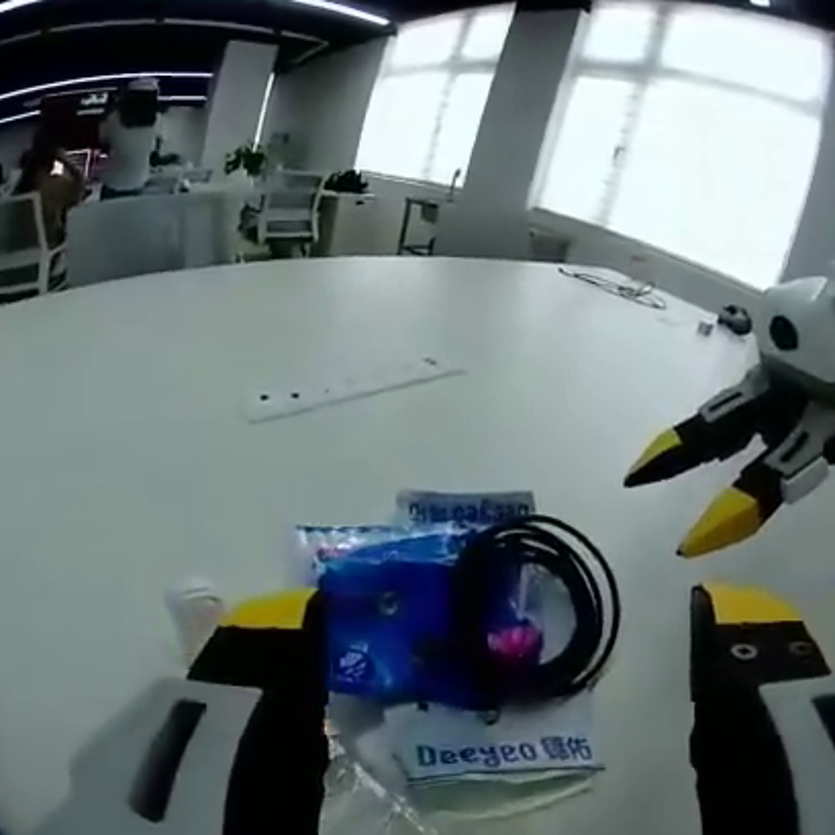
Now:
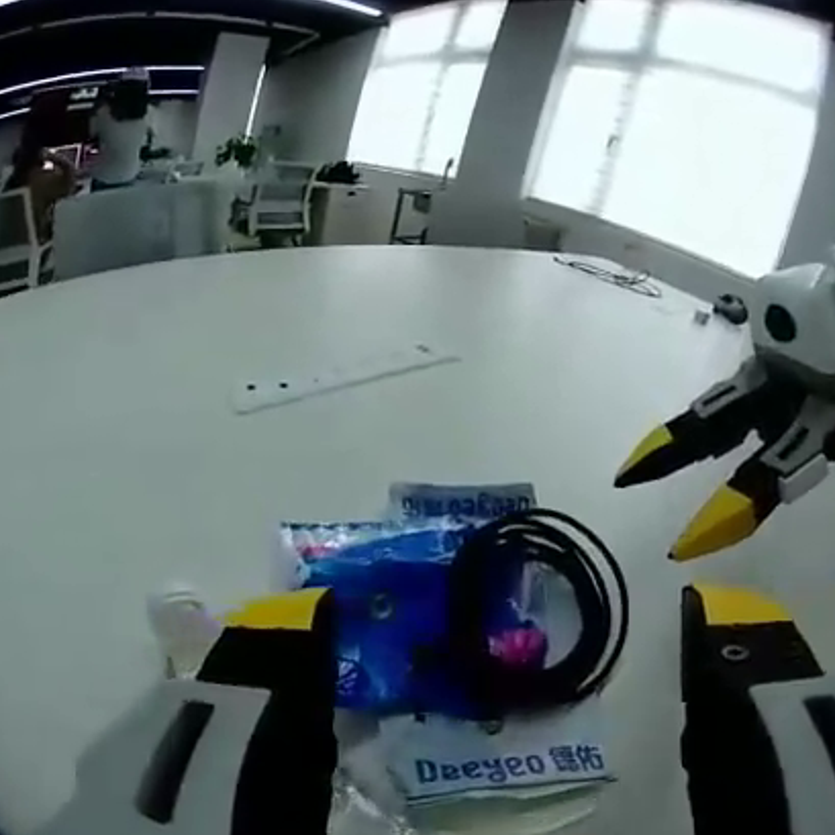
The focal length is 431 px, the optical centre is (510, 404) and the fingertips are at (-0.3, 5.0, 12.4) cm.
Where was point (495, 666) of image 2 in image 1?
[492, 660]
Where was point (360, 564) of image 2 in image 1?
[370, 563]
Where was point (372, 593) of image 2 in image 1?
[380, 591]
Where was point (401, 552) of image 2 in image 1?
[407, 553]
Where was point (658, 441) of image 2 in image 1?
[666, 444]
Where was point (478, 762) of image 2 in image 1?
[475, 748]
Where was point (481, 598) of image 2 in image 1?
[482, 597]
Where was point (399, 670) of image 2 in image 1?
[404, 662]
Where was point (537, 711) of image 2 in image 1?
[532, 703]
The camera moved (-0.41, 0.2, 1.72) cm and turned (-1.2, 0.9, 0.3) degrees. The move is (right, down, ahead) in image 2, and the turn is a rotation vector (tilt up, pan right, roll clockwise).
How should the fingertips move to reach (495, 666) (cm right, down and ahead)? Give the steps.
Match in image 1: (492, 660)
Lens distortion: large, but it has little effect on this depth
With the camera's turn undone = (492, 660) rotated by (1.2, -0.9, -0.3) degrees = (487, 648)
Shift in y = 648 - 666 = -18 px
Pixels from centre = 648 - 404 = 244 px
Depth = (focal length * move down - pixels from centre * move ahead) / shift = (431 * 0.2 - 244 * 1.72) / (-18) = (86.2 - 419.68) / (-18) = -333.48 / (-18) = 18.5 cm
Right of the camera ~ -0.8 cm
Down from the camera ~ 13.0 cm
From the fingertips = (right, down, depth) - fingertips = (-0.8, 13.0, 18.5) - (-0.3, 5.0, 12.4) = (-0.5, 8.0, 6.1) cm
If I closed now, would that point be between the fingertips? no
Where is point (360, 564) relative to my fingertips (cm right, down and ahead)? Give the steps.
Match in image 1: (370, 563)
Lens distortion: large, but it has little effect on this depth
With the camera's turn undone = (370, 563) rotated by (1.2, -0.9, -0.3) degrees = (364, 554)
Shift in y = 554 - 564 = -10 px
Pixels from centre = 554 - 404 = 150 px
Depth = (focal length * move down - pixels from centre * move ahead) / shift = (431 * 0.2 - 150 * 1.72) / (-10) = (86.2 - 258) / (-10) = -171.8 / (-10) = 17.2 cm
Right of the camera ~ -6.6 cm
Down from the camera ~ 7.0 cm
From the fingertips = (right, down, depth) - fingertips = (-6.6, 7.0, 17.2) - (-0.3, 5.0, 12.4) = (-6.3, 2.0, 4.8) cm
If I closed now, would that point be between the fingertips? no
